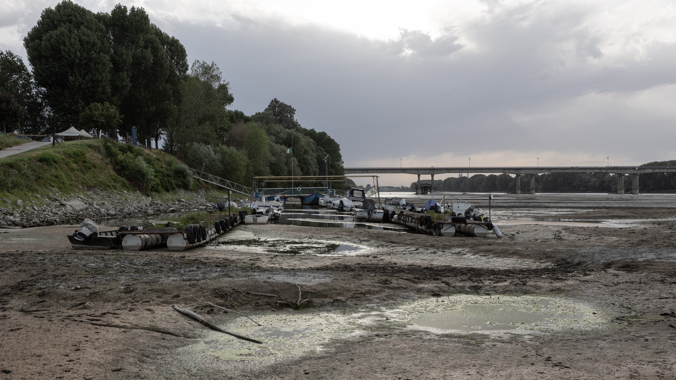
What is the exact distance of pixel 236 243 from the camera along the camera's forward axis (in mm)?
19500

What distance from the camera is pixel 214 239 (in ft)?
69.2

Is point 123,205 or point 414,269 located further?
point 123,205

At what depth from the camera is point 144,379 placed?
491 centimetres

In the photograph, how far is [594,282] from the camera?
1055cm

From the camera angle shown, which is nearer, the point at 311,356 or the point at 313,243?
the point at 311,356

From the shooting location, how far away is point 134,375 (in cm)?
499

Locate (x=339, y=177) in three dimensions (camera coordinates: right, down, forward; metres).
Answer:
(0.28, -1.91, 60.72)

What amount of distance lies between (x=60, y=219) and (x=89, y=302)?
957 inches

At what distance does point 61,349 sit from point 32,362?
1.46 ft

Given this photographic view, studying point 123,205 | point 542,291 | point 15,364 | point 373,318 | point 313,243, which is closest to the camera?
point 15,364

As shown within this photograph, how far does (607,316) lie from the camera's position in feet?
24.9

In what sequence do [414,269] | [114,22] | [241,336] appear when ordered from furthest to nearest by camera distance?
[114,22], [414,269], [241,336]

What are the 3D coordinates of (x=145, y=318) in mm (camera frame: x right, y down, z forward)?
(-3375, 2259, 7066)

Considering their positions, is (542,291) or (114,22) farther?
(114,22)

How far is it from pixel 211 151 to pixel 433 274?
5354 cm

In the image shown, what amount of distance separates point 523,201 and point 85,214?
229ft

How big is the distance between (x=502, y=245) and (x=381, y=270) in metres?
8.36

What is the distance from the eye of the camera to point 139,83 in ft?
186

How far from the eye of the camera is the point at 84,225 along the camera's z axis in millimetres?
16000

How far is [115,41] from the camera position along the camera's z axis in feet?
189

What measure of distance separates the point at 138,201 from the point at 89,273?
32912 mm

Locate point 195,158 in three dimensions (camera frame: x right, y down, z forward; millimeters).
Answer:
(-20814, -4644, 58906)
